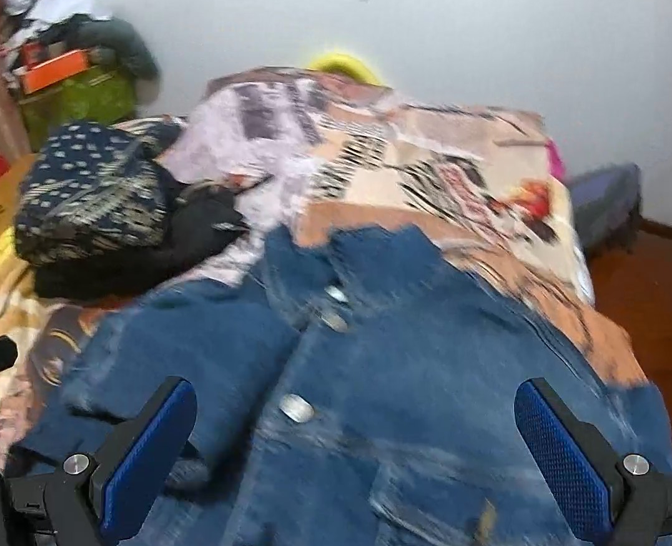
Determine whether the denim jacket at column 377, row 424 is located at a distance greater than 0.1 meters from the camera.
yes
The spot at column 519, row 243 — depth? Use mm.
roughly 528 millimeters
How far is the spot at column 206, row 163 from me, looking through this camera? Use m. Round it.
roughly 0.62 meters
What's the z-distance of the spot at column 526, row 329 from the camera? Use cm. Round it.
roughly 30 centimeters
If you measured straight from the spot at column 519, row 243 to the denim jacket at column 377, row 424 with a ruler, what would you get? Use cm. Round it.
roughly 42 centimeters
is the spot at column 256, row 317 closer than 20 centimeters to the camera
no
